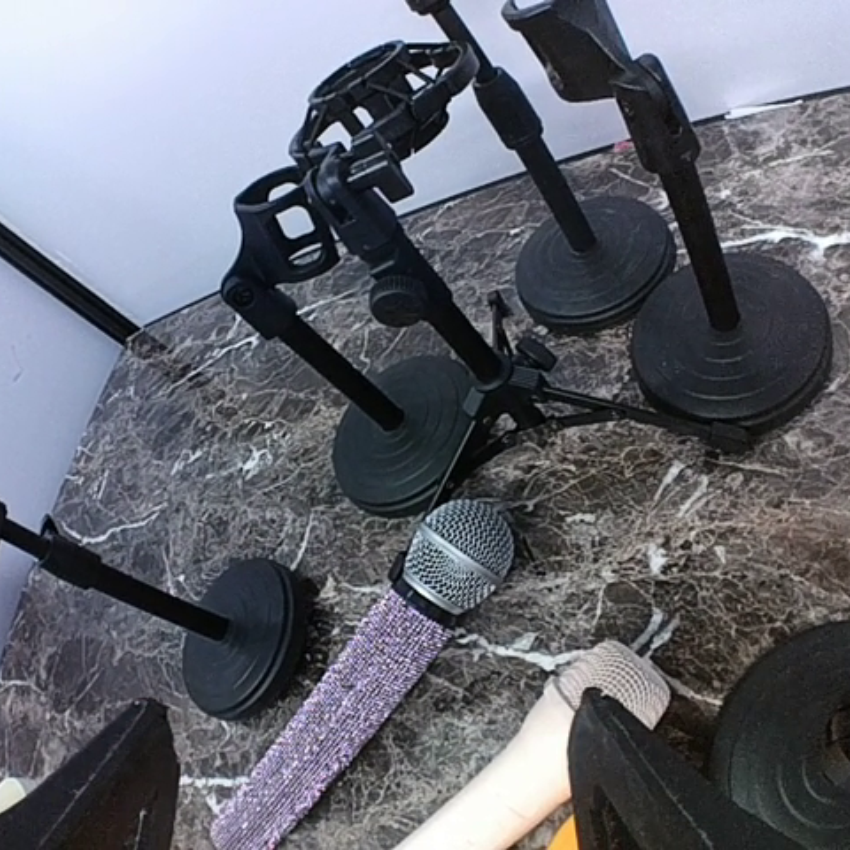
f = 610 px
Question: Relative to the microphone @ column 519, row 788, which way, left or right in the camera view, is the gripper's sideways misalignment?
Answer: Left.

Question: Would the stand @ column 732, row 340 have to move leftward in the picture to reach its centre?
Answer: Yes.

